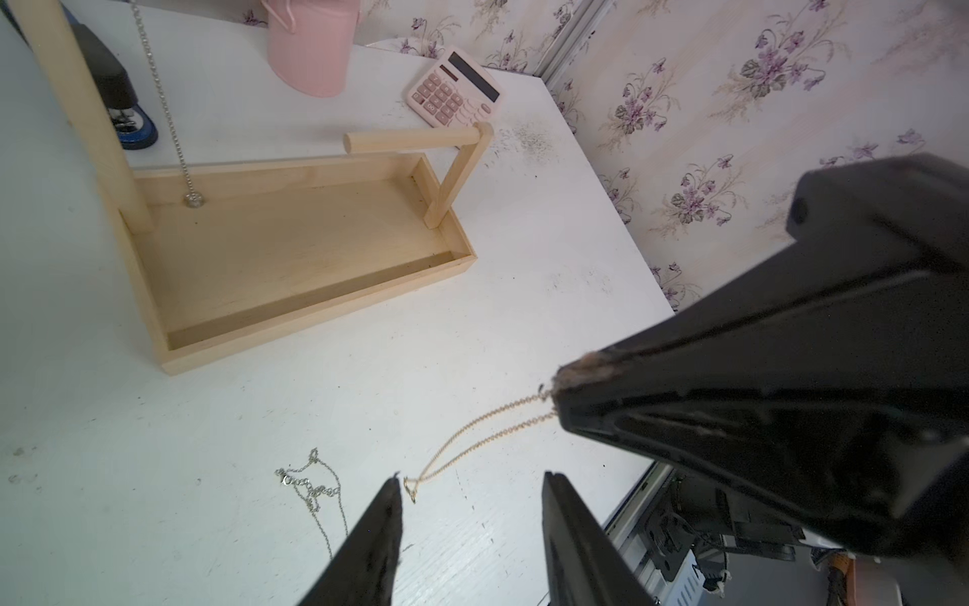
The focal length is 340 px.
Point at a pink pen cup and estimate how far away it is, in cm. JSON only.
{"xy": [313, 41], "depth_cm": 37.5}
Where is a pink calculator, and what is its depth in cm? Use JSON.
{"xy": [454, 89], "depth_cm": 54.6}
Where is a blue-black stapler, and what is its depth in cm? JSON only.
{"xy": [121, 100], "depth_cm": 27.9}
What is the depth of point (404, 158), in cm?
42.1
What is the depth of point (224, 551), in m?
0.241
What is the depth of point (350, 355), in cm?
33.5
